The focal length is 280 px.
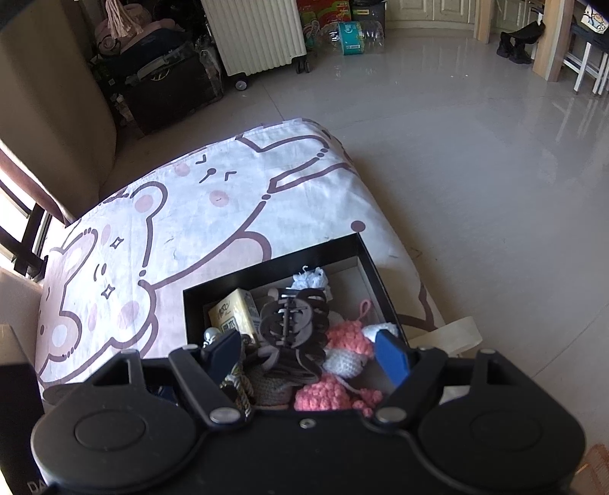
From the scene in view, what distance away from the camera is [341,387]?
24.3cm

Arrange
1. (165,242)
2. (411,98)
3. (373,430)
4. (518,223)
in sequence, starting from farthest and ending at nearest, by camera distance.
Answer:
(411,98)
(518,223)
(165,242)
(373,430)

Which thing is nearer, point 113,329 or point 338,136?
point 113,329

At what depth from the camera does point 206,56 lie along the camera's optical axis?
83.3cm

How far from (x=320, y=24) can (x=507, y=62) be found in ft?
3.517

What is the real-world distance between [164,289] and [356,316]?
271 millimetres

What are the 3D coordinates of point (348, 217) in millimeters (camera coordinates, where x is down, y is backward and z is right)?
(-63, -383, 53)

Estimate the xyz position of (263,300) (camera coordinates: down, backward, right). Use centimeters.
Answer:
(4.4, -33.0, -5.5)

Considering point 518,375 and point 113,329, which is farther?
point 113,329

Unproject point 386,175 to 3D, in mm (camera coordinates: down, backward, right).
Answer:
(-214, -648, 185)

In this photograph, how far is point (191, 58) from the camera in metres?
0.807

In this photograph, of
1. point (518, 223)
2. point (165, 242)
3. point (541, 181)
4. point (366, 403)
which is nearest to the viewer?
point (366, 403)

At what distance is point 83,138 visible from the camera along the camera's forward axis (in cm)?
69.2

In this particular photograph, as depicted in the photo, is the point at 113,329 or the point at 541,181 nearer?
the point at 113,329

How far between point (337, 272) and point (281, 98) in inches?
33.98

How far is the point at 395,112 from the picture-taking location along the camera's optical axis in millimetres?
778

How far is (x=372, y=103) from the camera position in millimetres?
823

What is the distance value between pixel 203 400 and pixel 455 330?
29.2 centimetres

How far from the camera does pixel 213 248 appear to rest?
1.288 ft

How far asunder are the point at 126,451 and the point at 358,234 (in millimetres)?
269

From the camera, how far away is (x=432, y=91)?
2.720 feet

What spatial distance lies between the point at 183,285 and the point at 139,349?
0.115 meters

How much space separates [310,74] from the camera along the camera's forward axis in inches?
39.31
